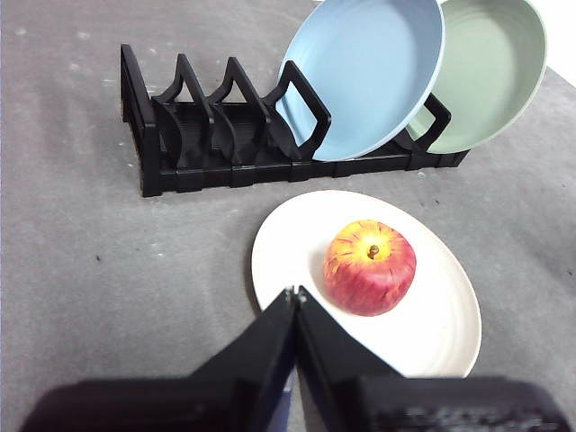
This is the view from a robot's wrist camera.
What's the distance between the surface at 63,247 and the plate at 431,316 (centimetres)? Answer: Around 30.2 centimetres.
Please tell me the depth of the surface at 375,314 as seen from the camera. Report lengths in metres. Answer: Looks like 0.321 metres.
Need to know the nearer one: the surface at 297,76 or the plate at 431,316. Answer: The plate at 431,316 is closer.
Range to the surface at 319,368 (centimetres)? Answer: 8.4 centimetres, roughly.
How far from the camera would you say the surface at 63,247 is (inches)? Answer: About 12.2 inches from the camera.
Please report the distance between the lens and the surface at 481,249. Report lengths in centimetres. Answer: The camera is 44.9 centimetres from the surface at 481,249.
